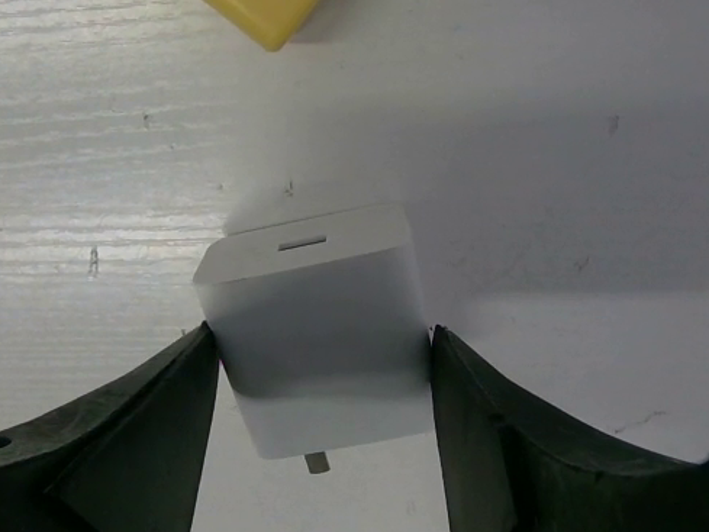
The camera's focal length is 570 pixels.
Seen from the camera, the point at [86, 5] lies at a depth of 134mm.
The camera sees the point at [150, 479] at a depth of 95mm.
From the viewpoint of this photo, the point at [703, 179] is 152mm away.
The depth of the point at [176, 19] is 136mm.
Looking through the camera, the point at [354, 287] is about 132mm away.
